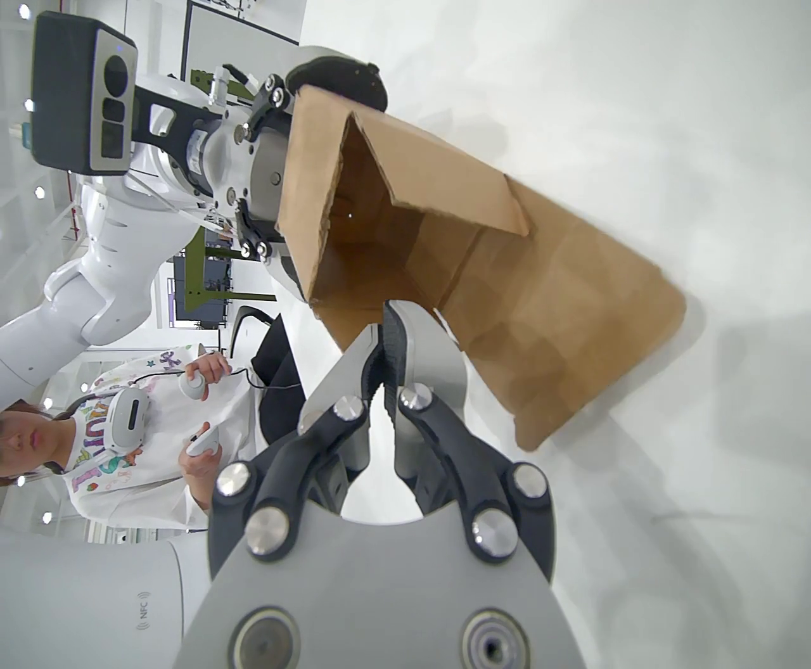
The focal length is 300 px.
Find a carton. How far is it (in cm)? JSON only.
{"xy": [557, 298], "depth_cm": 12.0}
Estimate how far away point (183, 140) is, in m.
0.21
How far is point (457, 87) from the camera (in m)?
0.17
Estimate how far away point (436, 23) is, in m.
0.19
